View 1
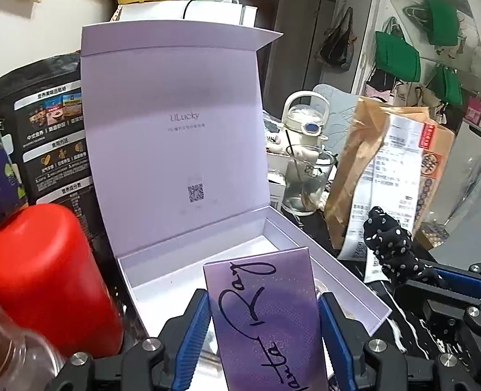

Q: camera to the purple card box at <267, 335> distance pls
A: 10.0 centimetres
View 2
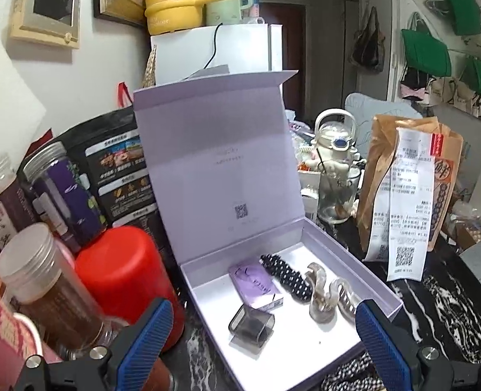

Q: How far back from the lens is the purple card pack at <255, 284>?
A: 34.9 centimetres
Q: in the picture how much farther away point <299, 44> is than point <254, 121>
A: 294.8 centimetres
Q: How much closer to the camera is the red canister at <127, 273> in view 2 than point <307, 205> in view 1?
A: 22.9 centimetres
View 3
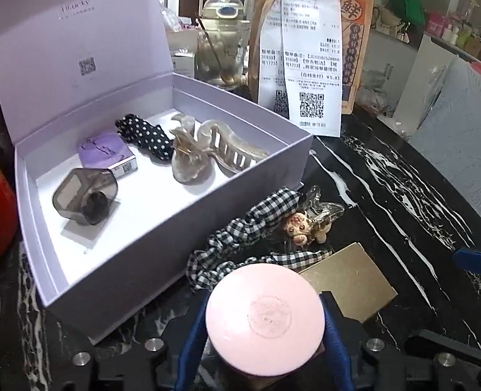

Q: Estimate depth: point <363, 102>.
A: 168.0 centimetres
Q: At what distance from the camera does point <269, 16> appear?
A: 25.7 centimetres
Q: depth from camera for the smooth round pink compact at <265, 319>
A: 9.1 centimetres
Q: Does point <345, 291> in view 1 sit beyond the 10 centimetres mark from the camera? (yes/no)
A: yes
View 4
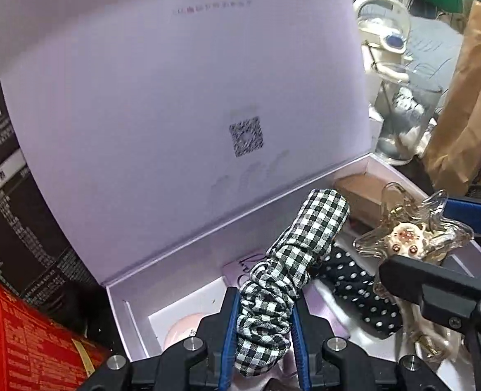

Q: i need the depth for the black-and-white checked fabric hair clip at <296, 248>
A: 10.8 centimetres
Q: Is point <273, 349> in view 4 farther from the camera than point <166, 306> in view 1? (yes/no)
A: no
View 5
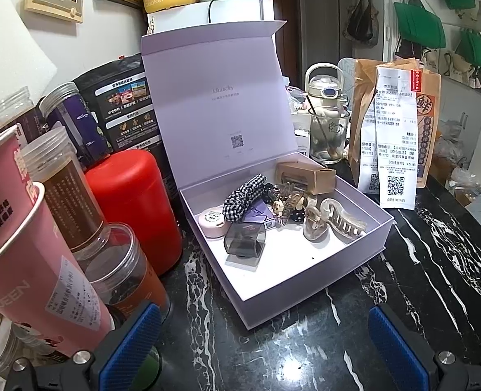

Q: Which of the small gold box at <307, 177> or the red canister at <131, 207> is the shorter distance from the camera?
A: the red canister
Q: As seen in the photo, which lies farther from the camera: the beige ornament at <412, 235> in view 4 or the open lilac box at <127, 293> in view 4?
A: the open lilac box
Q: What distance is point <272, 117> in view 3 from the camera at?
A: 22.5 centimetres
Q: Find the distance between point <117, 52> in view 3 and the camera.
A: 24.6 centimetres
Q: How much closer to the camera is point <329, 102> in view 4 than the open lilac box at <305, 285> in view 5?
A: 9.7 centimetres
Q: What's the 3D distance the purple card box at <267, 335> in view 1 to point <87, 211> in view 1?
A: 23.0 centimetres
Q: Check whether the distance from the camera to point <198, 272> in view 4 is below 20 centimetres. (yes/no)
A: yes
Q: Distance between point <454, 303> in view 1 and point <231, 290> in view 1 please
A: 11.5 centimetres
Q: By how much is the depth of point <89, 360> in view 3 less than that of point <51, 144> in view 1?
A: 13.9 centimetres
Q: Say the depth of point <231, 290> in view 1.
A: 10.7 centimetres
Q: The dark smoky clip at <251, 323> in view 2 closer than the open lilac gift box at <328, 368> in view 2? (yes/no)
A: no
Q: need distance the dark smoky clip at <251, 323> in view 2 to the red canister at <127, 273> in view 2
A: 15.8 centimetres
